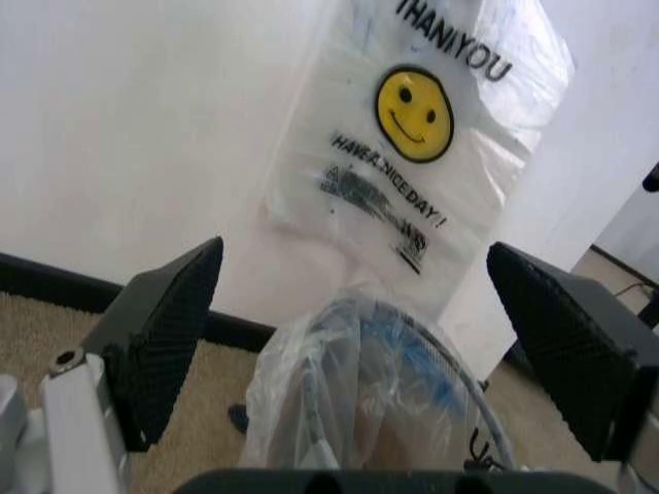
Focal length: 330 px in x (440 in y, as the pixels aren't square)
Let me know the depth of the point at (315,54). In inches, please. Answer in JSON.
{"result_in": 15.7}
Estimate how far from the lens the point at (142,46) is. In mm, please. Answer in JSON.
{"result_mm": 377}
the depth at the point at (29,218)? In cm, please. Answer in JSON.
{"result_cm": 43.9}
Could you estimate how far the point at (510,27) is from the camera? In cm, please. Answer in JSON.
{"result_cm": 38.8}
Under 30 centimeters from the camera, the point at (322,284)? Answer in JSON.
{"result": false}
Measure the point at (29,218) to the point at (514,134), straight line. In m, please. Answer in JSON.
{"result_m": 0.622}
